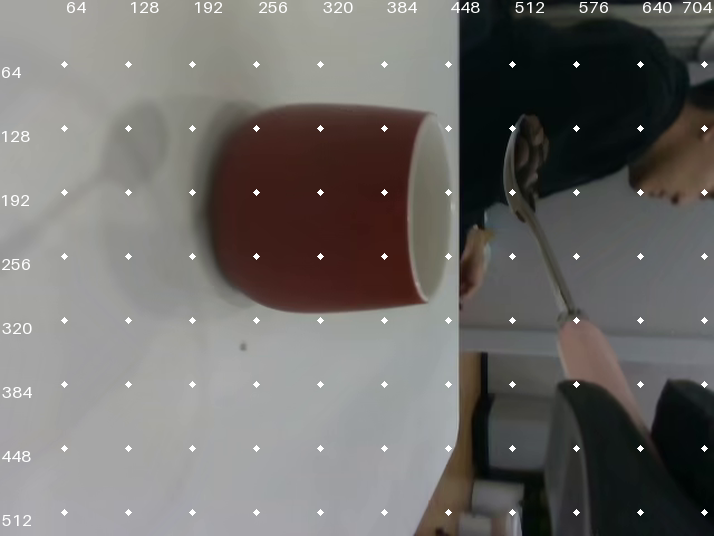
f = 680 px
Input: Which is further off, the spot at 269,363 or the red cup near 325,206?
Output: The spot at 269,363, it's more distant.
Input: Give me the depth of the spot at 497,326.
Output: Somewhere near 162.7cm.
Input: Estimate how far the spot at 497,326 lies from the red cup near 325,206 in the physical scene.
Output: About 141.2cm apart.
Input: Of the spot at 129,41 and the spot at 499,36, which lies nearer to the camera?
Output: The spot at 129,41 is closer.
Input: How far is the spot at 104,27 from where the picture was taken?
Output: Approximately 23.0cm.
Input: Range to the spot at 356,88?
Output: The depth is 46.3cm.
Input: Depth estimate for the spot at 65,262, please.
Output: Its depth is about 21.6cm.
